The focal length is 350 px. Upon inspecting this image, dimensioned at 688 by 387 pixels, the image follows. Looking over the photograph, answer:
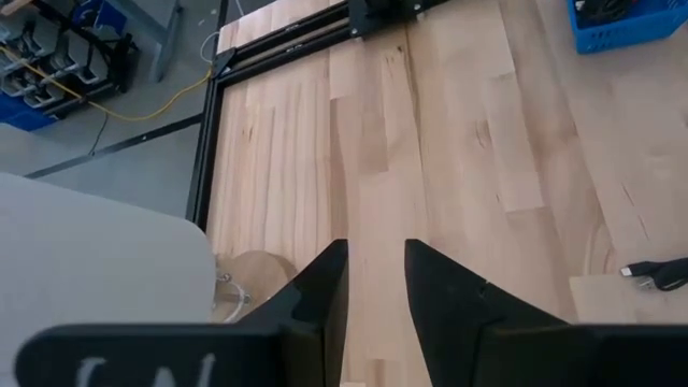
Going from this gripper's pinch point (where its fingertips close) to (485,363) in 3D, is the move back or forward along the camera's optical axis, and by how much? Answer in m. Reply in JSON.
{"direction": "back", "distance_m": 0.051}

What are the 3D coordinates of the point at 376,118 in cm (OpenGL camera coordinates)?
(4.6, 11.9, -53.3)

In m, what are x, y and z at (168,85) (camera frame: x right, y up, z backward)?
(-1.273, 0.792, -2.464)

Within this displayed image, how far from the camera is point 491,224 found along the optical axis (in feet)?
1.35

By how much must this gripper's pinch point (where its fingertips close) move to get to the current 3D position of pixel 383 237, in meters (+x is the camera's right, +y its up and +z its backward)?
(0.038, -0.035, -0.354)

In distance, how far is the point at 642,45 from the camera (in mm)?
403

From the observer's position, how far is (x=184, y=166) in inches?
82.04

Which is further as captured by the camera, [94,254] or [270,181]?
[270,181]

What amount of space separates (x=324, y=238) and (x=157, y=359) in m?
0.47

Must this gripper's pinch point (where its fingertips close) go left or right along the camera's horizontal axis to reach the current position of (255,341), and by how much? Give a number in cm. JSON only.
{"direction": "left", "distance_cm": 1.9}

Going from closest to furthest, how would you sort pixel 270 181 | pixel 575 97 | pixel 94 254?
pixel 94 254, pixel 575 97, pixel 270 181

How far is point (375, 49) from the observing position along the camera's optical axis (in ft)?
1.90

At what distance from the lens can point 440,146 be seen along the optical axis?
18.57 inches

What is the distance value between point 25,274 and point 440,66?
513 mm

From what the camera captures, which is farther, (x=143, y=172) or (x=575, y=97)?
(x=143, y=172)

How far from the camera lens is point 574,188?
0.39 m

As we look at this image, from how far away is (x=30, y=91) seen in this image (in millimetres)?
2640

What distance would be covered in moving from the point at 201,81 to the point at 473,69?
2.22 metres

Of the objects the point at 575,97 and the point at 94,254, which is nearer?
the point at 94,254

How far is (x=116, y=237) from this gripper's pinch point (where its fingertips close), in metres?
0.25

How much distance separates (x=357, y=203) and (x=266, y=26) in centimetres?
46.6

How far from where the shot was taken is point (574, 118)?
40.9 centimetres

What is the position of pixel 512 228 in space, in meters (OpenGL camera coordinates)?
(0.191, -0.037, -0.400)

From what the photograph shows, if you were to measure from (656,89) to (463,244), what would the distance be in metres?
0.27

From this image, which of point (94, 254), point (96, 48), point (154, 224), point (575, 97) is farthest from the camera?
point (96, 48)

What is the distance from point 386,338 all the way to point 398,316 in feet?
0.10

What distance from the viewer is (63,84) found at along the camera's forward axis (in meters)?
2.58
